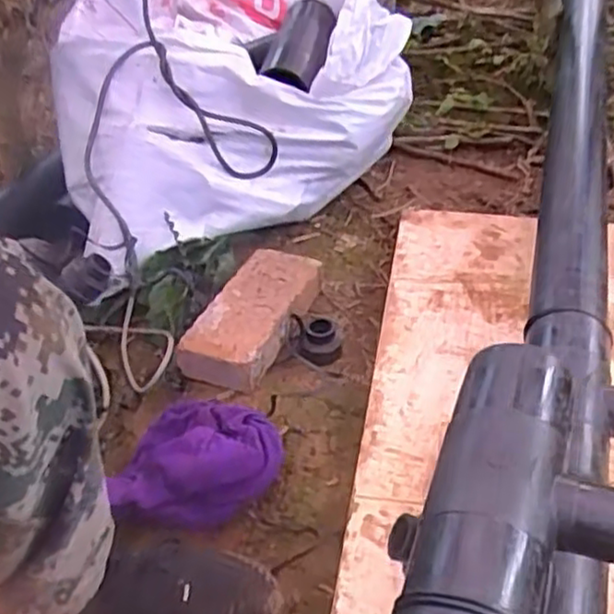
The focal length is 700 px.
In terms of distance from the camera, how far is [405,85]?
1.11 m

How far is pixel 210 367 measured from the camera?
2.954 ft

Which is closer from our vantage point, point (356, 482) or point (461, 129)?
point (356, 482)

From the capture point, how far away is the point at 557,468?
0.50m

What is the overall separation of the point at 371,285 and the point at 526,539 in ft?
2.11

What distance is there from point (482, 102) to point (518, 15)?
52.8 cm

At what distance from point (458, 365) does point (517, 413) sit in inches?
14.90

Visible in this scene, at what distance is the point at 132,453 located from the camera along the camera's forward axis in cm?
89.7

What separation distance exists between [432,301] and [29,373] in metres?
0.70

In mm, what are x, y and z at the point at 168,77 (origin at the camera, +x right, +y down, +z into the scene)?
(-201, -334, 1028)

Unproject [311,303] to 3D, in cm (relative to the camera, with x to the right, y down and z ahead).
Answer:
(0.7, -0.5, 103.5)

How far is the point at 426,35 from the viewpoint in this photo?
1.87 m

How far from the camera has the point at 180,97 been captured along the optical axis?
3.290 feet

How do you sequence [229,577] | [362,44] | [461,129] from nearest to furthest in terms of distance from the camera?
[229,577]
[362,44]
[461,129]

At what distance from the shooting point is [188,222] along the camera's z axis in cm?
102.3

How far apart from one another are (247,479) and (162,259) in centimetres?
39.0

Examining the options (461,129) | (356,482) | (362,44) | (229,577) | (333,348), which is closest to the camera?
(229,577)

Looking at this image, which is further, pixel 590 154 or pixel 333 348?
pixel 590 154

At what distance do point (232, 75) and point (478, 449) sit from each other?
705mm

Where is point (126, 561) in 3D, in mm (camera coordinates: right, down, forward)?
(-170, 241, 674)

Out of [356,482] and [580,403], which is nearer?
[580,403]

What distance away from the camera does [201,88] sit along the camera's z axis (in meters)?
1.03

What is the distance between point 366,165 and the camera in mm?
1134
